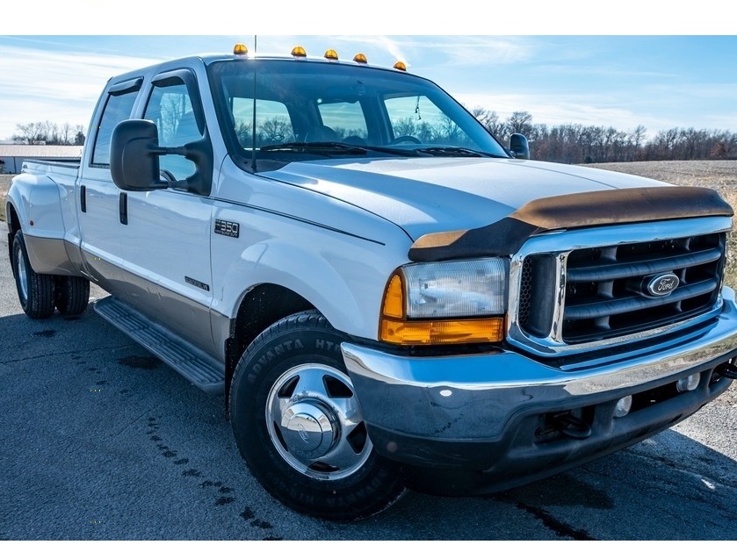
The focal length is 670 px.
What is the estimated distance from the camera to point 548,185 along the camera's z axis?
2.63 m

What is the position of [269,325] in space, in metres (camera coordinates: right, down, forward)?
(-0.45, 0.23, 3.07)

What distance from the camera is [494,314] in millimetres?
2192

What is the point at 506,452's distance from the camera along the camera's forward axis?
216cm

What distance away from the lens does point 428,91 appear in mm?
4226

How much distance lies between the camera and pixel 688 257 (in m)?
2.68

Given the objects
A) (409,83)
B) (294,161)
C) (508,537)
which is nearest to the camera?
(508,537)

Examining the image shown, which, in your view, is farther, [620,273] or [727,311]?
[727,311]

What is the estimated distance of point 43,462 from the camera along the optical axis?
3206mm

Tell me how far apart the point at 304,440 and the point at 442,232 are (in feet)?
3.26

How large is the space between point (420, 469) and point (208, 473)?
4.16 ft

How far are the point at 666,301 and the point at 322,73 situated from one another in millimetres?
2229

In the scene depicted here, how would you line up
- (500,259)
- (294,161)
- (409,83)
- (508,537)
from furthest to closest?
(409,83), (294,161), (508,537), (500,259)

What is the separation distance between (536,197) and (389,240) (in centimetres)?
60

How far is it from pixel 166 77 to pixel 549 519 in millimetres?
3058

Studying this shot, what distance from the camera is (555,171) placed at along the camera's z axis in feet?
9.90

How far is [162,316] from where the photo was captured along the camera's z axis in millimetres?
3882

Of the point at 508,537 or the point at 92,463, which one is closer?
the point at 508,537

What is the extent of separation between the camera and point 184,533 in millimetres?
2600

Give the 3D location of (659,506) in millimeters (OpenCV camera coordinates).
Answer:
(1246, 990, 2875)

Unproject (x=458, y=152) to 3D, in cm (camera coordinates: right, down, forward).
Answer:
(49, -67, 367)

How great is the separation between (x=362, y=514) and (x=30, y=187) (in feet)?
14.7

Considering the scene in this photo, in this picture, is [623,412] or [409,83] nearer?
[623,412]
